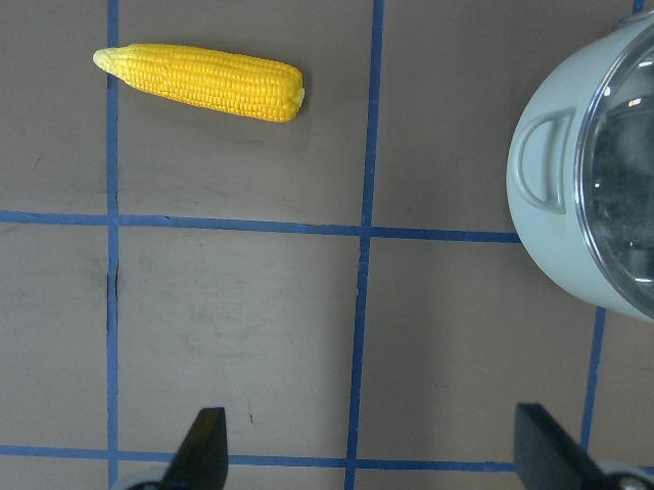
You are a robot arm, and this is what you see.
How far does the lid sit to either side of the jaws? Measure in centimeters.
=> Should be 24.9 cm right.
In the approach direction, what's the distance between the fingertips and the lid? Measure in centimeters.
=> Roughly 25.6 cm ahead of the tips.
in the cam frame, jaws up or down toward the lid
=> Go up.
